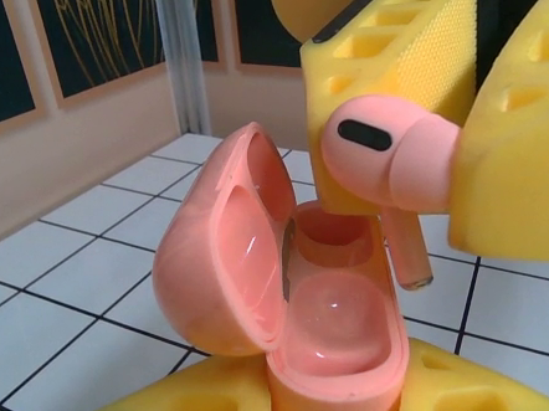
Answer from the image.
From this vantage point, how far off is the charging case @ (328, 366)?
about 74 millimeters

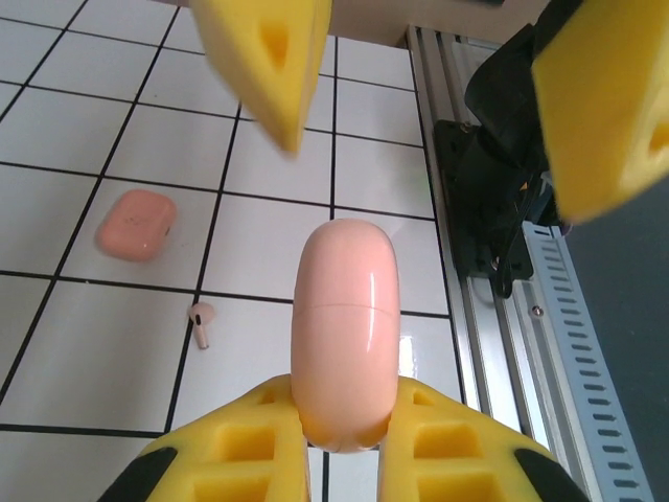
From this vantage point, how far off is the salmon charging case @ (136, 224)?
about 307 millimeters

